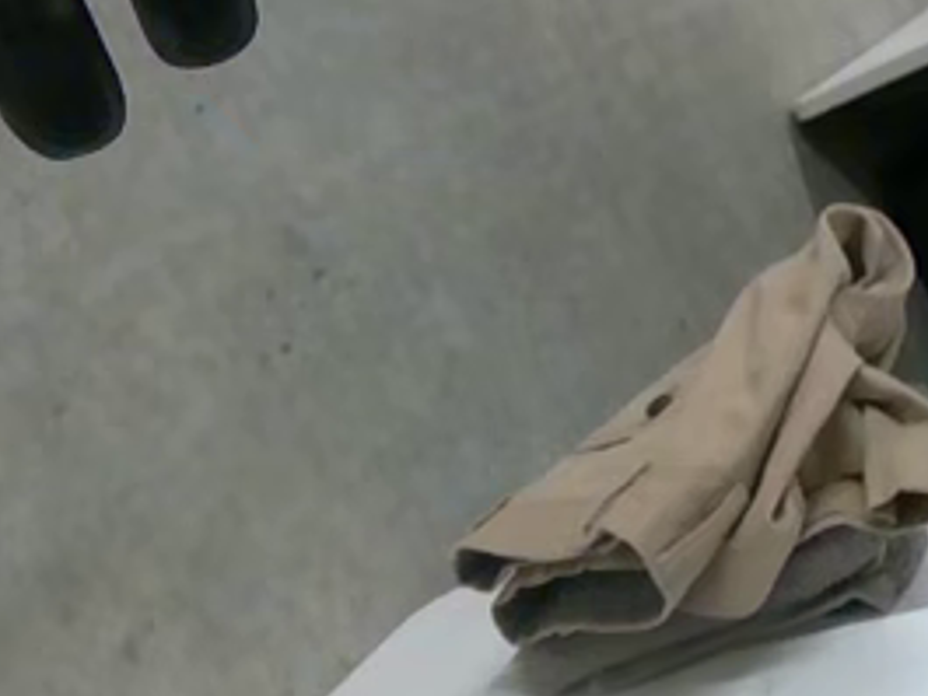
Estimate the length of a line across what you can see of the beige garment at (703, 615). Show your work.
Physical span ≈ 22.0 cm
Edge pixels: (521, 670), (927, 549)
Span in pixels = √((927 − 521)² + (670 − 549)²) = 424 px
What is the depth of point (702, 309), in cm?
145.8
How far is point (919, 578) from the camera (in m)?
0.639
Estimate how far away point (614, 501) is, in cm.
59.0
